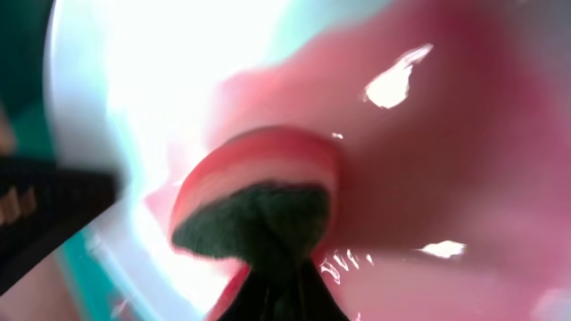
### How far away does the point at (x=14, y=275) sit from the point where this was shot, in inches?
The point at (x=14, y=275) sits about 4.4 inches away.

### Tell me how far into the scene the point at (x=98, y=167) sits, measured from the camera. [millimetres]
It's 149 millimetres away.

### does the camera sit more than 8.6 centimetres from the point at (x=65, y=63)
yes

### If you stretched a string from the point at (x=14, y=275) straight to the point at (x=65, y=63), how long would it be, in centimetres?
Close to 9.3 centimetres.

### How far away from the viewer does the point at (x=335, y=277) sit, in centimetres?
Estimated at 11.4 centimetres.

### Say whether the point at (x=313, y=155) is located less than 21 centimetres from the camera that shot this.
yes

